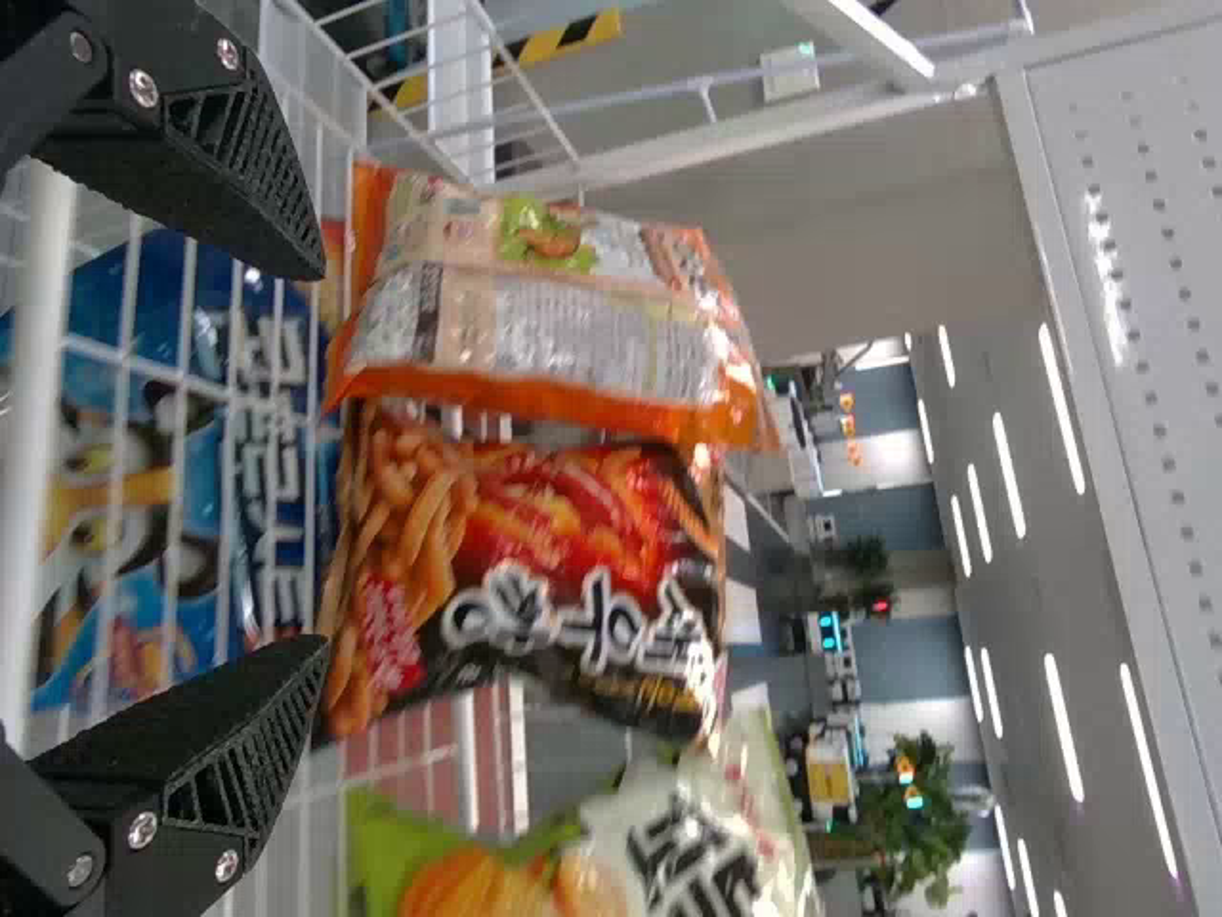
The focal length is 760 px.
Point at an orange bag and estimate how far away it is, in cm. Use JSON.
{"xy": [524, 306], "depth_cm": 36.0}
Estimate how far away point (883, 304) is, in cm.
192.0
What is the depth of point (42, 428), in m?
0.23
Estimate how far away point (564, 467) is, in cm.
36.6
